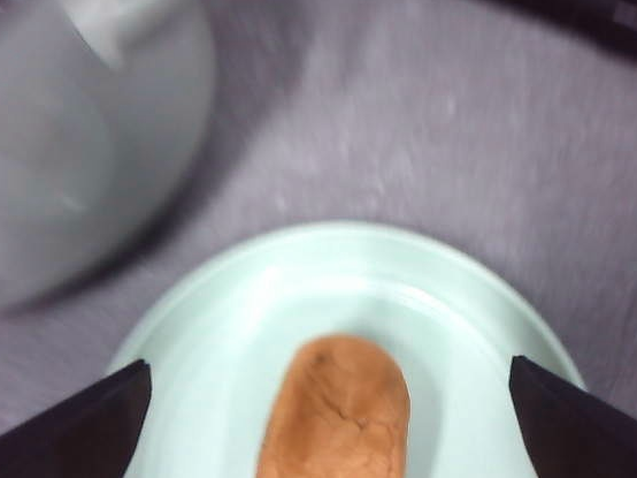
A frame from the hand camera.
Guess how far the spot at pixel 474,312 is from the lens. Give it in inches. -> That's 8.9 in.
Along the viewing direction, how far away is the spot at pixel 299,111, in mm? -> Maybe 308 mm.
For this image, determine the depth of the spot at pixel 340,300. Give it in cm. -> Roughly 24.4 cm.
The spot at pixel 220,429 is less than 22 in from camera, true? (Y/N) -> Y
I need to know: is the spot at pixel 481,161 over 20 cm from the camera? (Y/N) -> Y
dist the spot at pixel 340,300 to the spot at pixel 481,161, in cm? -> The distance is about 10.6 cm.
